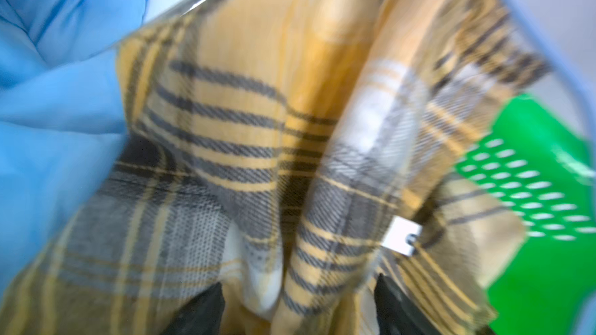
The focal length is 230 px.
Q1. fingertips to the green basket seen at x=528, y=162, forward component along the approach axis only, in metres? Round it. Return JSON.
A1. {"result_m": 0.04}

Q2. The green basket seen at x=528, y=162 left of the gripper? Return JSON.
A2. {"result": false}

